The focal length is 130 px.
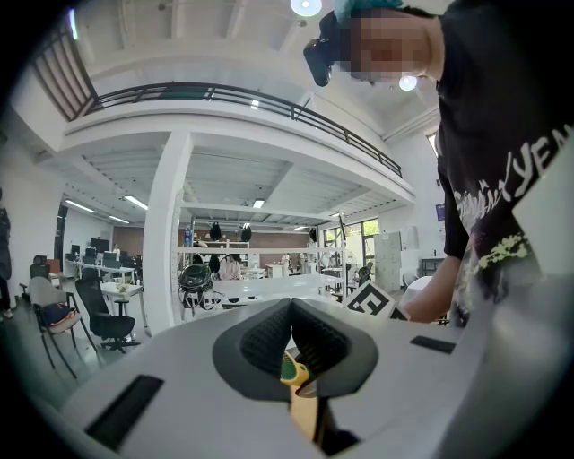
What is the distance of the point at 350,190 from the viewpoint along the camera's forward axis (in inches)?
129.85

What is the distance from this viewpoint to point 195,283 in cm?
104.8

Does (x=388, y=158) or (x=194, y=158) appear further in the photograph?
(x=388, y=158)

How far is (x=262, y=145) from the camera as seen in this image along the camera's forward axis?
1.49 meters

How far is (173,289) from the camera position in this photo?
94.8 cm

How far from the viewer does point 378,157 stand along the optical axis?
3.10 meters

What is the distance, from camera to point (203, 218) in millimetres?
1674

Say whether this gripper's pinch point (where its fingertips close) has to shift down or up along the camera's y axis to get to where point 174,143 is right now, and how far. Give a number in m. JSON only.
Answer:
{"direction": "up", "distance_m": 0.943}

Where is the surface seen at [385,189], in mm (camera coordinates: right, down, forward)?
(2125, -911, 2563)

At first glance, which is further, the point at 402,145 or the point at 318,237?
the point at 402,145

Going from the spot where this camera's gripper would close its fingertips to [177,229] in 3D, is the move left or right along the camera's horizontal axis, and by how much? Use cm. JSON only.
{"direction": "left", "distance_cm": 103.8}

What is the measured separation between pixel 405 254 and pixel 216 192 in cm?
551.9

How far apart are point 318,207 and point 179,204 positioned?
13.220ft

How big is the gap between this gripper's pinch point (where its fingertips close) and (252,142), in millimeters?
1768

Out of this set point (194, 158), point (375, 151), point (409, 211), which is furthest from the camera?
point (409, 211)

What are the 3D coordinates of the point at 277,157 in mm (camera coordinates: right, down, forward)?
(-156, -1013, 1729)

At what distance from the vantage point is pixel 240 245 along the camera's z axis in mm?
6061

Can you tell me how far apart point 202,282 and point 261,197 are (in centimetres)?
282.7

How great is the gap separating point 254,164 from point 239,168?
318 millimetres

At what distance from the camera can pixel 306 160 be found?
5.959ft

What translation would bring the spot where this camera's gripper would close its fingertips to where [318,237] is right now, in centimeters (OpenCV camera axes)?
(53.6, 6.3, 231.8)

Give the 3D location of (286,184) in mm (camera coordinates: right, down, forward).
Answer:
(-52, -1041, 2931)

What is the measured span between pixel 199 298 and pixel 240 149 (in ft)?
5.65

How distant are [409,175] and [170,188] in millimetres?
5704

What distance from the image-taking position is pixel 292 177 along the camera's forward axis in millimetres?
2652

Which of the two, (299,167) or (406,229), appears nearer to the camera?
(299,167)

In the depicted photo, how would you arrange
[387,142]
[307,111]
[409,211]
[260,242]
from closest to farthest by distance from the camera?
1. [307,111]
2. [409,211]
3. [387,142]
4. [260,242]
